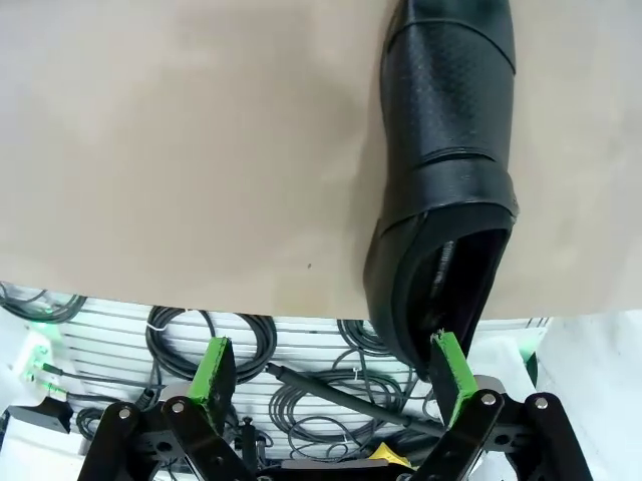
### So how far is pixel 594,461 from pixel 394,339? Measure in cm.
184.1cm

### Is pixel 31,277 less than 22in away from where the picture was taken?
yes

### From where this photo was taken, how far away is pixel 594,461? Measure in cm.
111.9cm

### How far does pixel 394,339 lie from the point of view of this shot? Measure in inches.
7.9in

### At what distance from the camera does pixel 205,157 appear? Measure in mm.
219mm

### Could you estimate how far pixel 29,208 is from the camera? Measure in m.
0.216m

